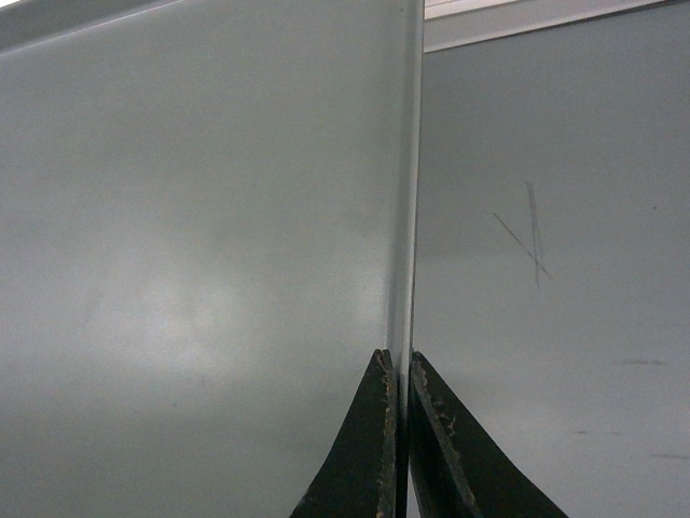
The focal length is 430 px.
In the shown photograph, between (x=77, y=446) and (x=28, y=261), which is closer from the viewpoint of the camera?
(x=77, y=446)

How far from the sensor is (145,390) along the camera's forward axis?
12.5 centimetres

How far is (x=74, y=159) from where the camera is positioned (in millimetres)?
176

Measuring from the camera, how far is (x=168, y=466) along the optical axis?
0.114 metres

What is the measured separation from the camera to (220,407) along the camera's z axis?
0.115 meters

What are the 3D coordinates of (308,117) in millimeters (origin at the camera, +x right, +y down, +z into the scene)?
(-15, -50, 144)

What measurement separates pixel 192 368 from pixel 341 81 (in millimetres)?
104

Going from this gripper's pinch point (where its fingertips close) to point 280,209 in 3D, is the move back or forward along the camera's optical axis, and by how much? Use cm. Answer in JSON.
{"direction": "forward", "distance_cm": 3.2}

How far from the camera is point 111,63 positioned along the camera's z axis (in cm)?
19.2

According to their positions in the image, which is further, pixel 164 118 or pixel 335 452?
pixel 164 118

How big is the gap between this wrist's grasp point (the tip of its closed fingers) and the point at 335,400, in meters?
0.017

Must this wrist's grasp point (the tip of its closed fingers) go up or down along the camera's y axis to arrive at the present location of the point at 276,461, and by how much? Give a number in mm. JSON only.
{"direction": "down", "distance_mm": 25}

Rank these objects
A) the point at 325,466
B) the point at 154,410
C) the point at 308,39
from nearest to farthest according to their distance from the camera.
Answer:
1. the point at 325,466
2. the point at 154,410
3. the point at 308,39

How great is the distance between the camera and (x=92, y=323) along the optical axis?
14.0 cm

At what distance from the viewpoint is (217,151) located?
0.151 m

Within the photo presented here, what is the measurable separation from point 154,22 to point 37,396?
0.527 feet

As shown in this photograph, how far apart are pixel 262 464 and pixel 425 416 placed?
51 millimetres

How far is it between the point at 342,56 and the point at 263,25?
0.042m

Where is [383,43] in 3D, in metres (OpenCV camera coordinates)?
(0.010, -0.075, 0.146)

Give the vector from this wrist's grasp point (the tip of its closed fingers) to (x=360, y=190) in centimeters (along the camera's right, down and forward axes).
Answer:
(-0.7, -4.5, 2.6)

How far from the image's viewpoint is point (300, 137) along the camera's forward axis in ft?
0.466

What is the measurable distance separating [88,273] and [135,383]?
1.87 inches

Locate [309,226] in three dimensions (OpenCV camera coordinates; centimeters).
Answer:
(-1.3, -1.2, 12.8)

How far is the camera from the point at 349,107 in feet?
0.462

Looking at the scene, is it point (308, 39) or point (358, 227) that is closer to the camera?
point (358, 227)

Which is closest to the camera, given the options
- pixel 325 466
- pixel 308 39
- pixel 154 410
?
pixel 325 466

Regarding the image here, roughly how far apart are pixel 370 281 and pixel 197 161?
0.081 m
